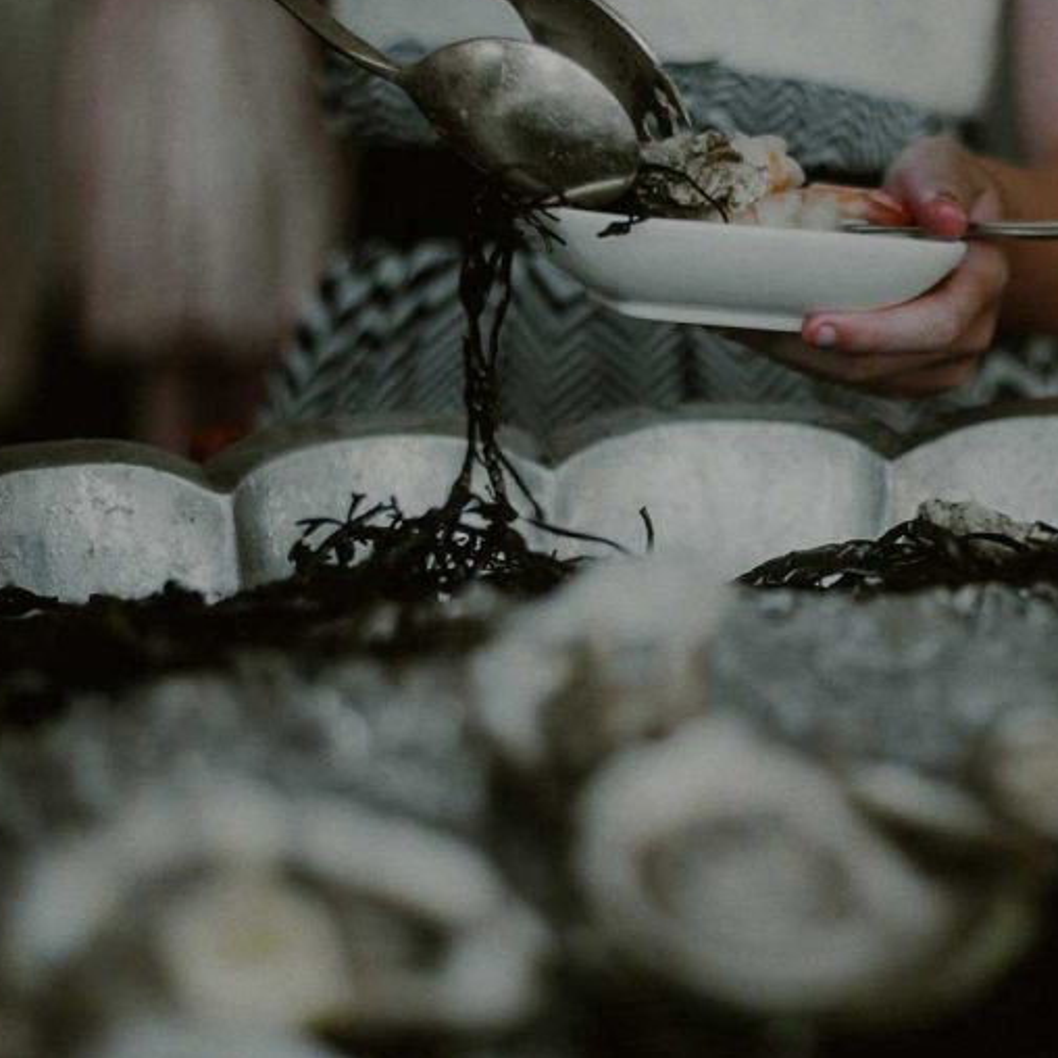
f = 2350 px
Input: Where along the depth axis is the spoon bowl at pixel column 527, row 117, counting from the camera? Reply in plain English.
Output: Its depth is about 77.5 cm.
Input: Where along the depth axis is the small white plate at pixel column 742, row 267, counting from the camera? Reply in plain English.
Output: Its depth is about 74.3 cm.
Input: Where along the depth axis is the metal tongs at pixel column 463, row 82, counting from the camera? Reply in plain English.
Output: Its depth is about 77.6 cm.
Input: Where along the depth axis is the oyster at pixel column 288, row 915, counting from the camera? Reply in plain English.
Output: Its depth is about 46.6 cm.
